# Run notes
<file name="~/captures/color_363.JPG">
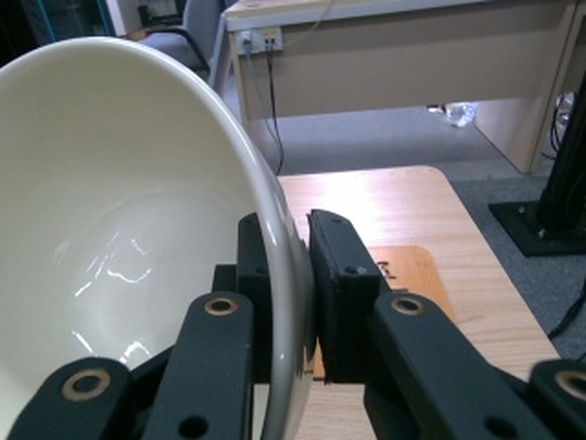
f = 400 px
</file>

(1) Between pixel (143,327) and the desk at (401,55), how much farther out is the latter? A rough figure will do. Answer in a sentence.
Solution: In this image, the desk at (401,55) is behind pixel (143,327) by roughly 1326 mm.
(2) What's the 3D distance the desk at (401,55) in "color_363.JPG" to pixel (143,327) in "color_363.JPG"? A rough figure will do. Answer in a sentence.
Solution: The 3D distance between the desk at (401,55) in "color_363.JPG" and pixel (143,327) in "color_363.JPG" comes to 1545 mm.
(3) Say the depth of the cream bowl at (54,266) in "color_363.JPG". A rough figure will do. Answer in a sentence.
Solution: The distance between the camera and the cream bowl at (54,266) in "color_363.JPG" comes out to 169 mm.
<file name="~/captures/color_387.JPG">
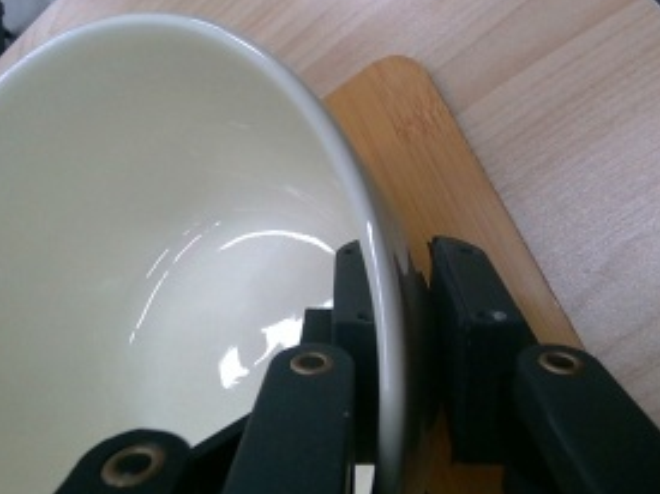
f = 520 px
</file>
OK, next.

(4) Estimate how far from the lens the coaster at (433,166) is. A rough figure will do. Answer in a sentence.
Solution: The distance between the lens and the coaster at (433,166) is 138 mm.
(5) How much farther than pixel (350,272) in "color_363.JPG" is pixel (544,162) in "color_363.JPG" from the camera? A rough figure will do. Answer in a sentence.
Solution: With pixel (350,272) in "color_363.JPG" set to zero depth, pixel (544,162) in "color_363.JPG" sits at 1710 mm.
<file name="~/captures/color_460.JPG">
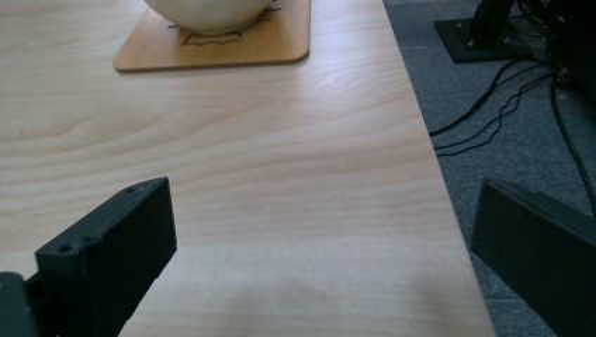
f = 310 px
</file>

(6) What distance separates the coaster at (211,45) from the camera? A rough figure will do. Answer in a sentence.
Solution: In this image, the depth of the coaster at (211,45) is roughly 217 mm.
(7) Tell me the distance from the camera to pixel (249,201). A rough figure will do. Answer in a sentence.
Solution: Judging by eye, pixel (249,201) is 142 mm from the camera.
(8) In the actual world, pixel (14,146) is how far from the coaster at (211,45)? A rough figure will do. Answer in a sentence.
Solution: The estimated distance from the coaster at (211,45) to pixel (14,146) is 135 mm.
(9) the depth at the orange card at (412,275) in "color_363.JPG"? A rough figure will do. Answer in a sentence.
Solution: The depth at the orange card at (412,275) in "color_363.JPG" is 349 mm.
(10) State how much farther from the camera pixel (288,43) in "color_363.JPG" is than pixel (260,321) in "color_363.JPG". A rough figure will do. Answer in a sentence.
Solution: From the camera, pixel (288,43) in "color_363.JPG" is more distant than pixel (260,321) in "color_363.JPG" by 1365 mm.
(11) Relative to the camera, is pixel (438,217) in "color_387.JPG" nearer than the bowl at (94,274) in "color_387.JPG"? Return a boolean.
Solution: true
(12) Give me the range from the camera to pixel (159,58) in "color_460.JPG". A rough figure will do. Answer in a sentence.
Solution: Pixel (159,58) in "color_460.JPG" sits 214 mm from the camera.
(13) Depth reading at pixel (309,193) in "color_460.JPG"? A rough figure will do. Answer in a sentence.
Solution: Looking through the camera, pixel (309,193) in "color_460.JPG" is about 142 mm away.
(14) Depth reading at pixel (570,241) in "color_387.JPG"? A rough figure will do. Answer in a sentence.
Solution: Pixel (570,241) in "color_387.JPG" sits 120 mm from the camera.
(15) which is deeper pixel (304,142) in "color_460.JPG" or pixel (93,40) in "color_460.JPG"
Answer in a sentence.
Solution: Of the pair pixel (304,142) in "color_460.JPG" and pixel (93,40) in "color_460.JPG", the one farther out is pixel (93,40) in "color_460.JPG".
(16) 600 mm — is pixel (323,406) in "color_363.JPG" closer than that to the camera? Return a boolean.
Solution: true
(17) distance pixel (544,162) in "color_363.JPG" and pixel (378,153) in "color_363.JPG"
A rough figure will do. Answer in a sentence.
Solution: As the crow flies, pixel (544,162) in "color_363.JPG" to pixel (378,153) in "color_363.JPG" is 697 mm.
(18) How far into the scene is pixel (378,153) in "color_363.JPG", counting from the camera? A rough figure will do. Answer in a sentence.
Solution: From where the picture was taken, pixel (378,153) in "color_363.JPG" is about 2015 mm away.
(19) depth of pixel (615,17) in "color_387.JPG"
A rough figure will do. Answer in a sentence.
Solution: Pixel (615,17) in "color_387.JPG" is at a depth of 126 mm.
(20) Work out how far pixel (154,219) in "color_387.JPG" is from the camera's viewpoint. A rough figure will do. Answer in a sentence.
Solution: Pixel (154,219) in "color_387.JPG" sits 182 mm from the camera.
